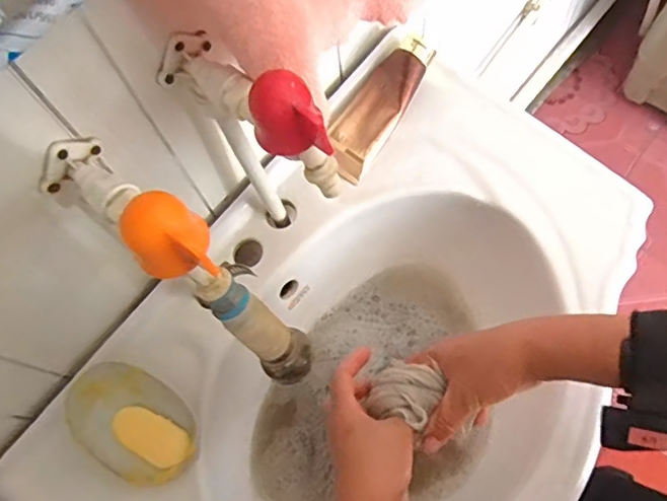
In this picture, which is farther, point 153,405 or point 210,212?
point 210,212

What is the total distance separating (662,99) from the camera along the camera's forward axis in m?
1.42

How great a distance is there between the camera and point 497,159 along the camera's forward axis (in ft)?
1.88

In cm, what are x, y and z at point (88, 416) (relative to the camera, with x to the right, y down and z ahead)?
(-20.3, 13.8, 46.8)

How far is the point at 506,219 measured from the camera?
567 mm

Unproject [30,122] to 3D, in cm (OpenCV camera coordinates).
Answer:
(-17.7, -7.5, 33.0)

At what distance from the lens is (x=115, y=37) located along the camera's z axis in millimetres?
343

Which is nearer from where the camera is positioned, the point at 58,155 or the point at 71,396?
the point at 58,155

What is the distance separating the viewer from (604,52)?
150.0 centimetres

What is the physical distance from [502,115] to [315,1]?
281 millimetres

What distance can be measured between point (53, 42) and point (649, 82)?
1.53 m

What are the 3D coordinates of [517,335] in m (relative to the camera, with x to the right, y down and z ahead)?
(0.134, 0.062, 0.412)

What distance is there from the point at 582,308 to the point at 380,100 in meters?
0.28

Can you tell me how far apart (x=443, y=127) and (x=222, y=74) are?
29.0 cm

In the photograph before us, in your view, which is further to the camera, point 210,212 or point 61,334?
point 210,212

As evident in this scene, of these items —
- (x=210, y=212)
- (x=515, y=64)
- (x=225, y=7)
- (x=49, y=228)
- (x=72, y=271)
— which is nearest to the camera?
(x=225, y=7)

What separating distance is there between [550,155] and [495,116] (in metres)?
0.07

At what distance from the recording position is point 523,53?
1.39m

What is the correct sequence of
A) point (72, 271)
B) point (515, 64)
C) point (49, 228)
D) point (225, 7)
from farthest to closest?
point (515, 64) → point (72, 271) → point (49, 228) → point (225, 7)

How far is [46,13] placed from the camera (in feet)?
0.83

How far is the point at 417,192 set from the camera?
566 millimetres

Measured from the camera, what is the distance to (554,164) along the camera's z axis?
57.8 centimetres

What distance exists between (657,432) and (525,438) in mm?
181
